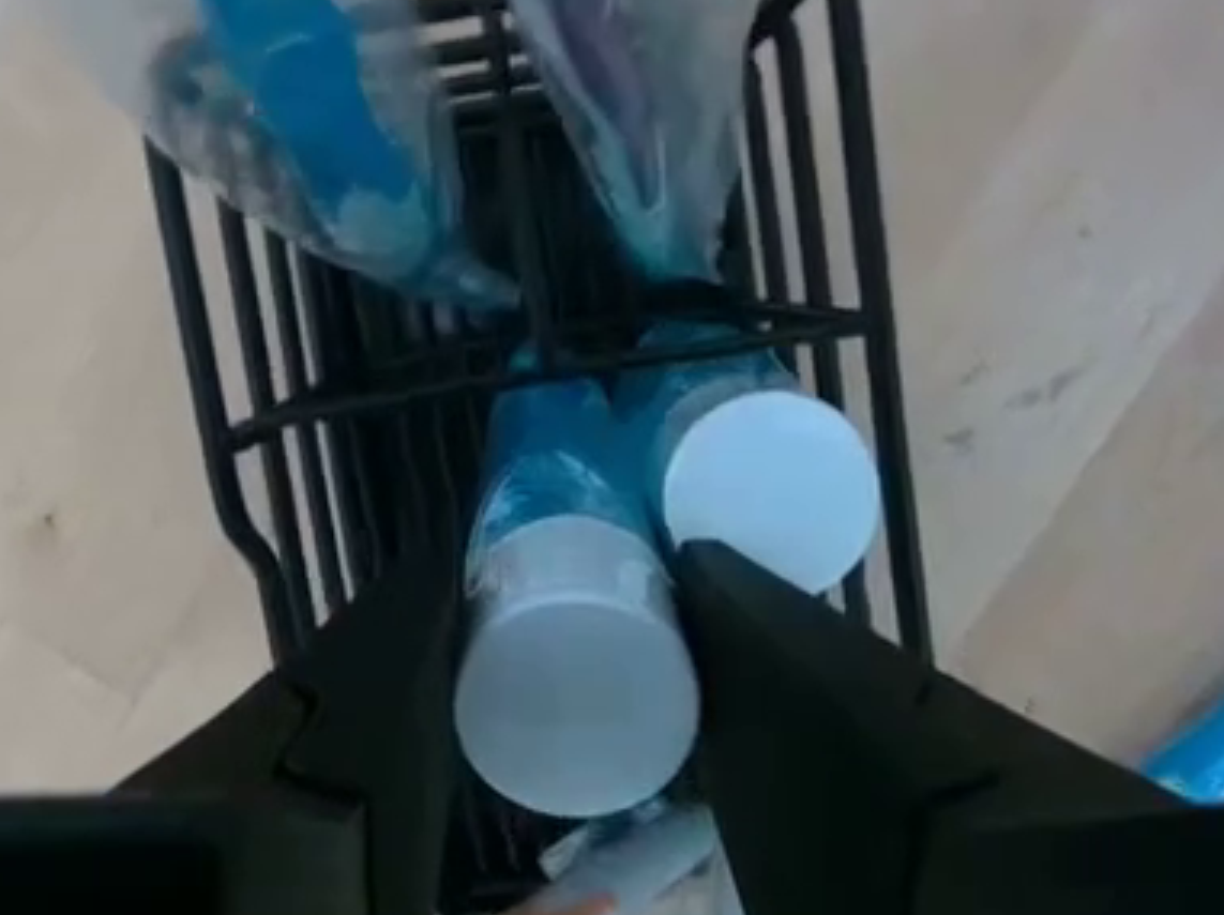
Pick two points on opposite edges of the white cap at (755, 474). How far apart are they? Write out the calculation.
Real size ≈ 2.4 cm
Edges: (677, 446), (879, 520)
Size in the image = √((879 − 677)² + (520 − 446)²) = 215 px
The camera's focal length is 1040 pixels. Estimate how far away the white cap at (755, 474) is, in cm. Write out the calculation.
Distance = focal length × real size ÷ size in the image = 1040 × 2.4 ÷ 215 = 11.6 cm
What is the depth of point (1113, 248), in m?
0.191
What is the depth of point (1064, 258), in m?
0.193
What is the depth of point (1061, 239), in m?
0.192
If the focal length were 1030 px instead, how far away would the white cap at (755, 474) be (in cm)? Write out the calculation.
Distance = focal length × real size ÷ size in the image = 1030 × 2.4 ÷ 215 = 11.5 cm
